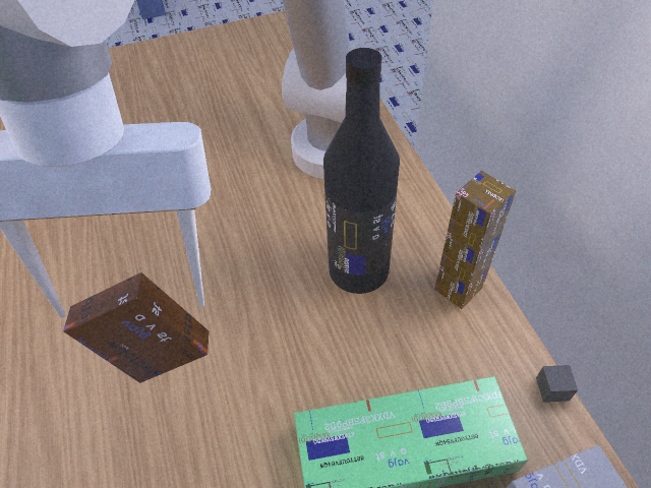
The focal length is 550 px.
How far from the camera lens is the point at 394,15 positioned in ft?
8.500

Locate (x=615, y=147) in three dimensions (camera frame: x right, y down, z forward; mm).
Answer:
(420, -139, 796)

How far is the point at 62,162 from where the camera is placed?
307 millimetres

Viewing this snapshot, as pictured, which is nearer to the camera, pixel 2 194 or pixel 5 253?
pixel 2 194

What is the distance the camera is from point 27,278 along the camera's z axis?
2.306ft

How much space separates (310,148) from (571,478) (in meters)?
0.511

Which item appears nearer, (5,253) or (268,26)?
(5,253)

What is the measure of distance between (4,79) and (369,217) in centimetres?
35.7

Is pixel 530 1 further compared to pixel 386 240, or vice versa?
pixel 530 1

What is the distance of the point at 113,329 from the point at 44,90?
0.705 feet

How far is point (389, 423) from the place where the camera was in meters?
0.535

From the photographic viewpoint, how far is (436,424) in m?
0.533

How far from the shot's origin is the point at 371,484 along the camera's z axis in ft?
1.644

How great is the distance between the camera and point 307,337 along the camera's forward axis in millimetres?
637

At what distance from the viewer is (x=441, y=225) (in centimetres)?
73.3

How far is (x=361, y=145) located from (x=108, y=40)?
2444 mm

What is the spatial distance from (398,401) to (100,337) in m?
0.287

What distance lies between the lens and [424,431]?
0.529 metres

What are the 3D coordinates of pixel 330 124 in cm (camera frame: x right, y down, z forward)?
(0.6, -16.0, 74.0)

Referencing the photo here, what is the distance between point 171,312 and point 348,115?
0.229 metres

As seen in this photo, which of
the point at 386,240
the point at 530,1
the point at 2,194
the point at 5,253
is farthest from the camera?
the point at 530,1

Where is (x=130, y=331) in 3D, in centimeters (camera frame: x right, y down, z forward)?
(-15.4, 7.0, 43.7)

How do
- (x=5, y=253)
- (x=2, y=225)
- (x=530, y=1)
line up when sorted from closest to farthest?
(x=2, y=225) → (x=5, y=253) → (x=530, y=1)
